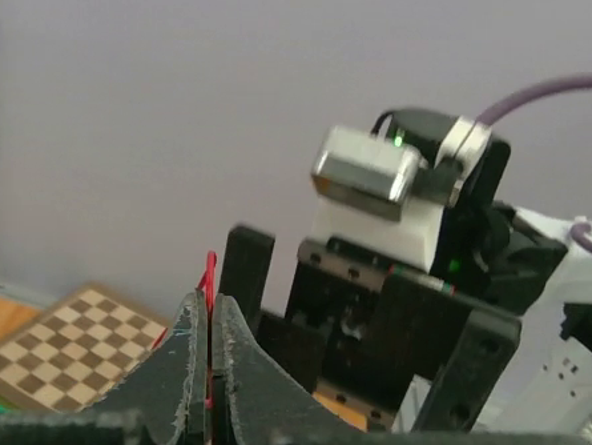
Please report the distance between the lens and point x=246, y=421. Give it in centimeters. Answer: 7.1 cm
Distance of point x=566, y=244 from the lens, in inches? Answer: 17.3 in
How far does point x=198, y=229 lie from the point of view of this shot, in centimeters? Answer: 90.1 cm
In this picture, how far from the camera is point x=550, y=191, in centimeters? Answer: 83.1 cm
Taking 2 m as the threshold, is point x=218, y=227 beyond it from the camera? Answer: nope
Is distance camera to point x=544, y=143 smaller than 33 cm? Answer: nope
